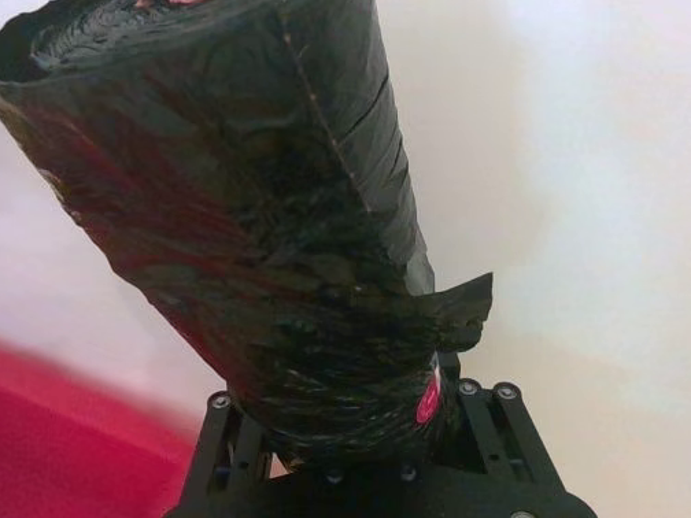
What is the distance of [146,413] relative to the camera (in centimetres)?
25.3

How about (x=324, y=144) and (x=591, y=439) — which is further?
(x=591, y=439)

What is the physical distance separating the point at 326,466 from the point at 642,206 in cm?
10.6

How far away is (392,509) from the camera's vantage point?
0.101m

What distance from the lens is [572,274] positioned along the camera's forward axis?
16.1cm

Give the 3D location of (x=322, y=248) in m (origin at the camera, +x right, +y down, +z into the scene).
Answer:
(-0.003, -0.001, 0.071)

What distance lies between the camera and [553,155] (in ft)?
0.476

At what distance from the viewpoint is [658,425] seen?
0.586 ft

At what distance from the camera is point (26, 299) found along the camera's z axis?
0.249 m

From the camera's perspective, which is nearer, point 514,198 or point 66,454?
point 514,198

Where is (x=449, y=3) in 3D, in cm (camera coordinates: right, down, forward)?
(2.6, -6.5, 13.3)

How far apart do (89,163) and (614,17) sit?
0.393 ft

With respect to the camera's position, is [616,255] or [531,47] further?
[616,255]

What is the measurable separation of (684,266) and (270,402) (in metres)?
0.121

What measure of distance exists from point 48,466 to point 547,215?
0.254 m

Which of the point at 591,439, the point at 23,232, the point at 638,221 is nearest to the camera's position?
the point at 638,221

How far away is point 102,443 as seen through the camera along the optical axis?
0.789 ft

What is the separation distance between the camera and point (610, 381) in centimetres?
17.6

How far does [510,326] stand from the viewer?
0.178m

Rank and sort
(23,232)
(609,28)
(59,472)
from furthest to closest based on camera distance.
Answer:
1. (59,472)
2. (23,232)
3. (609,28)

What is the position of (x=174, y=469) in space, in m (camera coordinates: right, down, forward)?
(-0.073, 0.090, 0.234)

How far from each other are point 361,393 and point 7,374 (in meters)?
0.222

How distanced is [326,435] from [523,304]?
9.1 cm
